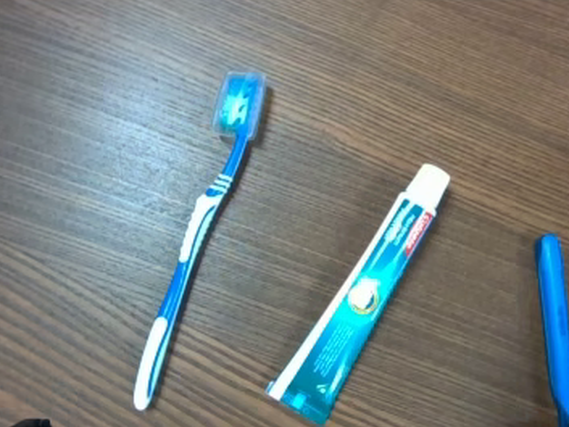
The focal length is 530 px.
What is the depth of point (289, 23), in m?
0.29
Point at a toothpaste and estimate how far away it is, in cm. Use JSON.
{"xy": [307, 385], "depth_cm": 26.8}
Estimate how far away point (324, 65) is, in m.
0.29
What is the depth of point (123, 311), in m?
0.28
